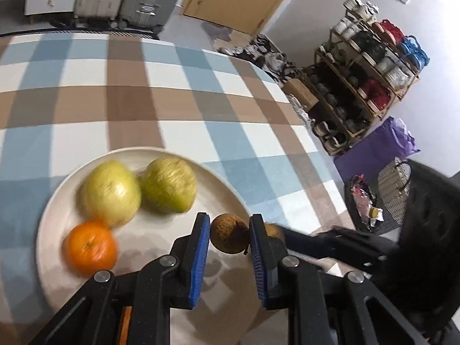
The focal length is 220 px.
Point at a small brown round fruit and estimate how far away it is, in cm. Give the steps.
Pixel: (229, 233)
Endpoints: (230, 213), (230, 254)
Apparent span = 254 - 213 = 41 px
Real span ≈ 2.5 cm
Distance = focal length · real span / apparent span = 220 · 2.5 / 41 = 13.4 cm
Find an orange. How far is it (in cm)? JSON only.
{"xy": [90, 247], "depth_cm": 13.4}
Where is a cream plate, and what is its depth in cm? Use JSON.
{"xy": [58, 196], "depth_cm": 14.9}
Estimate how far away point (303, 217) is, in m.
0.33
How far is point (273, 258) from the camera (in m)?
0.08
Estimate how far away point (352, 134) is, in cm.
146.9
